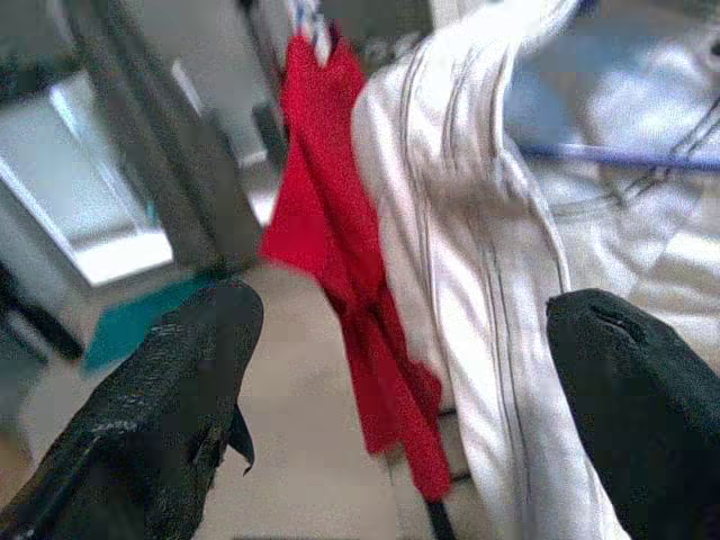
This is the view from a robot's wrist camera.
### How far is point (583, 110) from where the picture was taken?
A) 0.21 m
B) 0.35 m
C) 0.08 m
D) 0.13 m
A

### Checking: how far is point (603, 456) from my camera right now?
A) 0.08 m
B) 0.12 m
A

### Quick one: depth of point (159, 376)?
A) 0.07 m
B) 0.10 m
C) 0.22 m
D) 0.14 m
A

